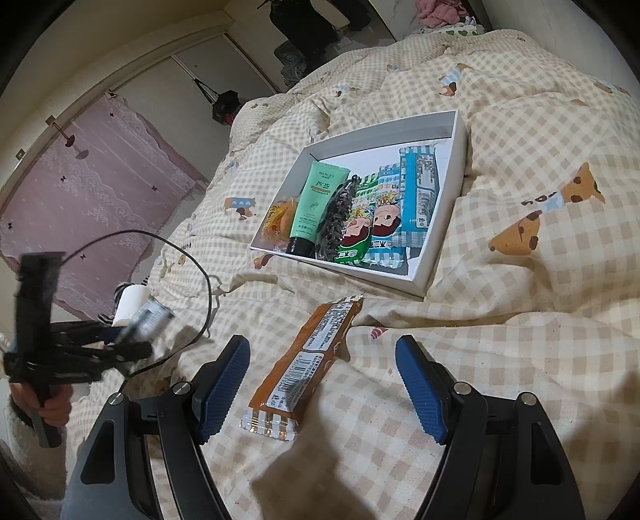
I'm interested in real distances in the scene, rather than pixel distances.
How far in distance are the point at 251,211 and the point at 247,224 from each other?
0.090ft

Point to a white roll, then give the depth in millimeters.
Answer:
(128, 303), 477 millimeters

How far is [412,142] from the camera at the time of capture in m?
0.256

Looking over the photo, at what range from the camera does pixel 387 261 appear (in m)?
0.204

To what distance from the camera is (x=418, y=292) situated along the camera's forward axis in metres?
0.163

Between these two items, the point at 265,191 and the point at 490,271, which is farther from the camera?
the point at 265,191

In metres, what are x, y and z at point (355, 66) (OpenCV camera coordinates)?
(0.096, -0.604, 0.524)

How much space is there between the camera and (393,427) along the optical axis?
8.3cm

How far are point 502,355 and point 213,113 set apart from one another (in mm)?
2362

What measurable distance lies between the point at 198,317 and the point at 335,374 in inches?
8.46

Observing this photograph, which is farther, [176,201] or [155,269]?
[176,201]

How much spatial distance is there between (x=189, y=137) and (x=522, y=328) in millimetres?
2177

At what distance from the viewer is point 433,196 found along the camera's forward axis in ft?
0.641

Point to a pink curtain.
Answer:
(92,199)

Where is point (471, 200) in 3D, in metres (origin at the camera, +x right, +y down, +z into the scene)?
(0.106, -0.052, 0.148)

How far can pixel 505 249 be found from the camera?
97 millimetres

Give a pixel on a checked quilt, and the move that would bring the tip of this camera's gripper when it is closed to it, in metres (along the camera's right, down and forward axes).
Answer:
(520, 320), offset (0.093, -0.014, -0.041)

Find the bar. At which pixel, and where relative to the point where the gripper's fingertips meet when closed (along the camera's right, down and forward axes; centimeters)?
(308, 360), offset (-1.0, 1.7, 1.7)

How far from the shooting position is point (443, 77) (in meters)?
0.225

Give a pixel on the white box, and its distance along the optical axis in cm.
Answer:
(444, 223), 16.6 cm

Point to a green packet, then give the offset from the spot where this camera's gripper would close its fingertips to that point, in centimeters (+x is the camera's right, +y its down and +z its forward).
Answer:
[355, 236], offset (3.1, -7.3, 10.8)

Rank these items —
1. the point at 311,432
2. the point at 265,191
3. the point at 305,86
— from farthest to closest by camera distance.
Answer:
the point at 305,86
the point at 265,191
the point at 311,432

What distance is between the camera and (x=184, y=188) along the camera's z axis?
151.8 cm
